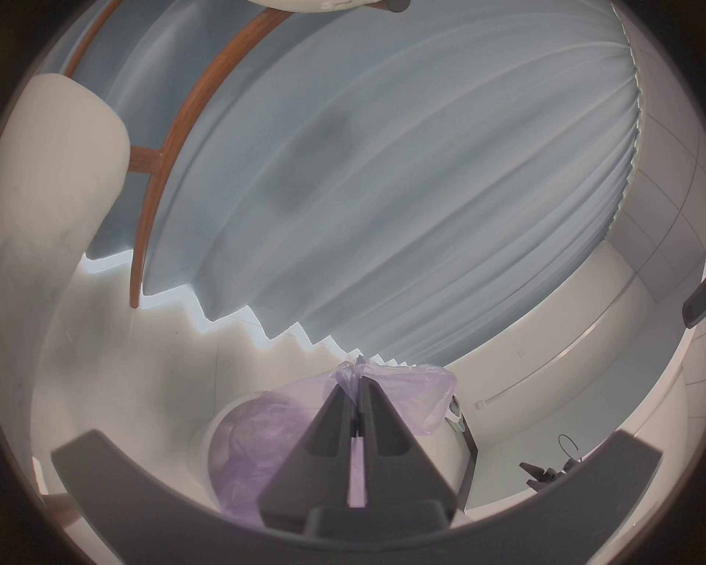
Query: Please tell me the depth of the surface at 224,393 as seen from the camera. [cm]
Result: 40.3cm.
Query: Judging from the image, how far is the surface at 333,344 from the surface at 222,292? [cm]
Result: 65.2cm
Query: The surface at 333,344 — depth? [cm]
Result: The surface at 333,344 sits about 96.4cm away.
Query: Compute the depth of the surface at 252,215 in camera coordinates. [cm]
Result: Its depth is about 35.5cm.
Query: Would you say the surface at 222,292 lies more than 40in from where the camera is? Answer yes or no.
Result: No.
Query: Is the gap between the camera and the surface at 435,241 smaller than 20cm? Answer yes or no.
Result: No.
